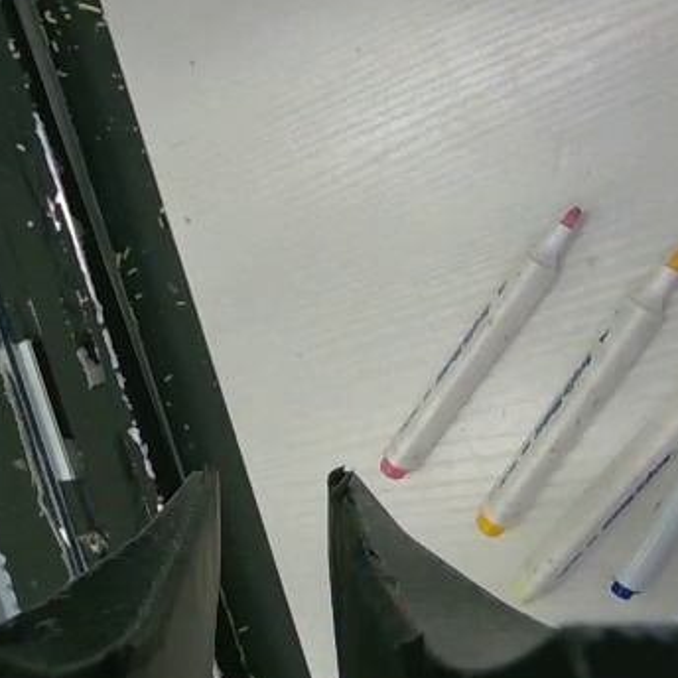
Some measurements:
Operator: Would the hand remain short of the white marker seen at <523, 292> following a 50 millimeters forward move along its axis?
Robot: Yes
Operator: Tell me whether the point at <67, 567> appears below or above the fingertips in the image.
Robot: Below
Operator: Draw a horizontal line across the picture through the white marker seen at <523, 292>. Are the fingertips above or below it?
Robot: Below
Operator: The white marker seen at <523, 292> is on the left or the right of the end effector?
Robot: Right
